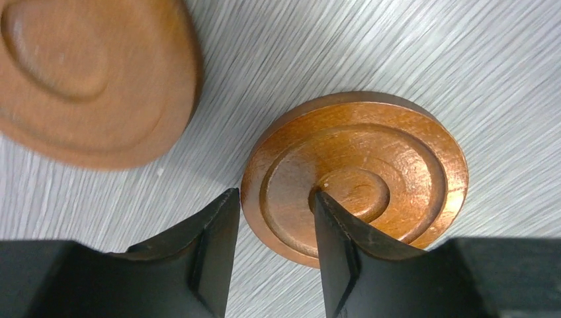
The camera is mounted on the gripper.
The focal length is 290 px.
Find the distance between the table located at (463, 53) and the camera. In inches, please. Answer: I'd estimate 4.3 in.
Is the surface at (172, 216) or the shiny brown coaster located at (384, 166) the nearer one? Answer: The shiny brown coaster located at (384, 166) is in front.
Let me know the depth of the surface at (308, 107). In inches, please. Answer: About 4.8 in.
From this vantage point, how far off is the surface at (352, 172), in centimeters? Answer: It's 13.6 cm away.
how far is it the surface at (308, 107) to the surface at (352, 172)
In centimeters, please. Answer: Just about 3.9 cm.
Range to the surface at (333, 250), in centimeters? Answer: Roughly 9.1 cm.
